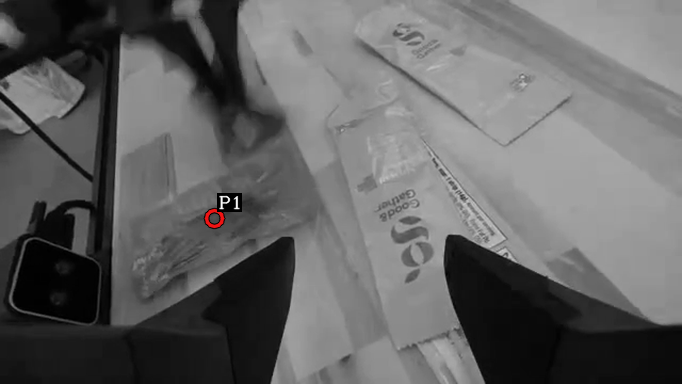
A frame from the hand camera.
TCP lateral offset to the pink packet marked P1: 8.7 cm to the left
